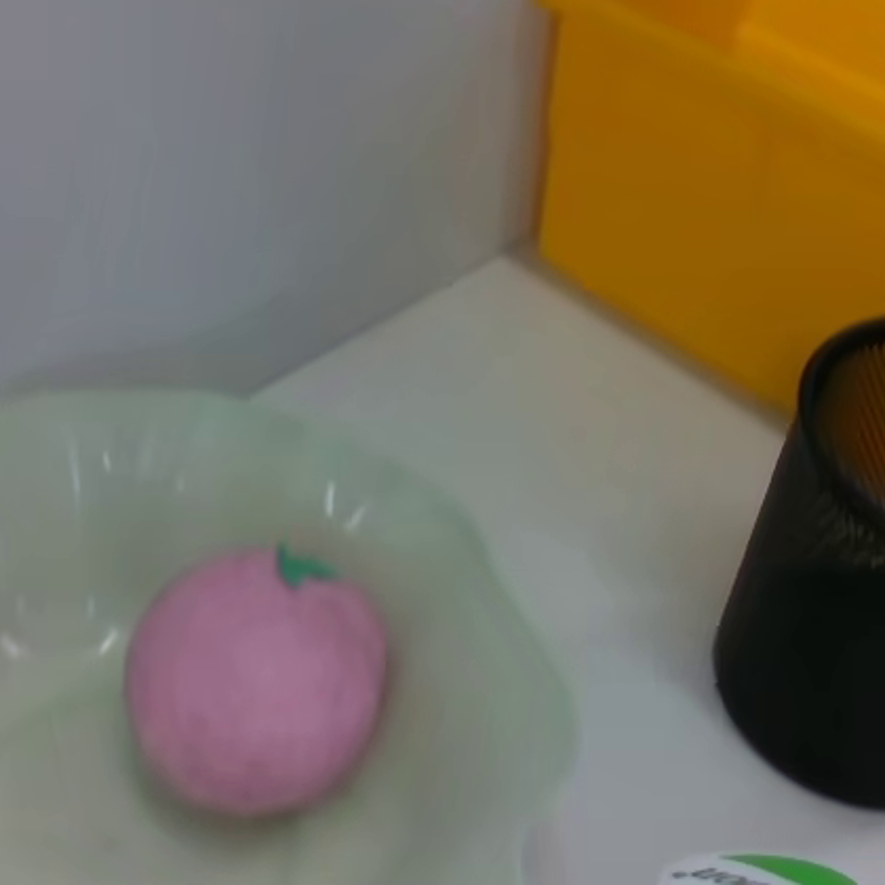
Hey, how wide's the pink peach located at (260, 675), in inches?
2.5 in.
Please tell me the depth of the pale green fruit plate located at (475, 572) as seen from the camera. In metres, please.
0.329 m.
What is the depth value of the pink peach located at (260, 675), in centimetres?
29.7 cm.
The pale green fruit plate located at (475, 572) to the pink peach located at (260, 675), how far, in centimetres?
6.3 cm.
